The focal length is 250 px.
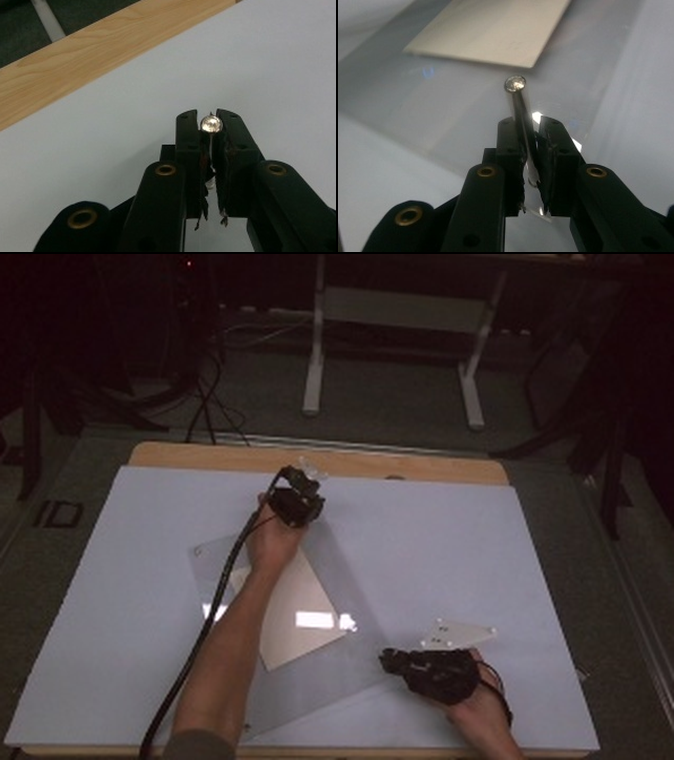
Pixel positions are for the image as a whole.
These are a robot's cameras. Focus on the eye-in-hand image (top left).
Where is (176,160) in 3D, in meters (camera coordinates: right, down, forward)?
(0.003, 0.011, 0.079)

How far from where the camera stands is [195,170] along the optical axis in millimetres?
78

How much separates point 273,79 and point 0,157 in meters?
0.194

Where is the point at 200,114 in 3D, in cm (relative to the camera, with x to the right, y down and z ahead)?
(2.2, -0.8, 16.4)

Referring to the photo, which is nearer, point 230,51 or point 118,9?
point 230,51

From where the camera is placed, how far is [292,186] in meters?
0.063

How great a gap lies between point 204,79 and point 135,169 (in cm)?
8.1

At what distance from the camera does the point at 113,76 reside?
191 millimetres

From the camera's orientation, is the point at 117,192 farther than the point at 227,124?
Yes

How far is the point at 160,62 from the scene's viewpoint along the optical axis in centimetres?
19.2

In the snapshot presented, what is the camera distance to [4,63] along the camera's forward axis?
3.868ft

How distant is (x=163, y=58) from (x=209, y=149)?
0.395 feet

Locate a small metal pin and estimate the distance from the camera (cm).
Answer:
(211, 124), 9.5 cm

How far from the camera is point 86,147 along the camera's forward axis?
164 millimetres

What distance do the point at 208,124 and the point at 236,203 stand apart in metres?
0.031

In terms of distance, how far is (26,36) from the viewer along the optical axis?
125.7cm

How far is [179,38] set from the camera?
20.3cm

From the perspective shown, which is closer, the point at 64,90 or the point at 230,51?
the point at 230,51
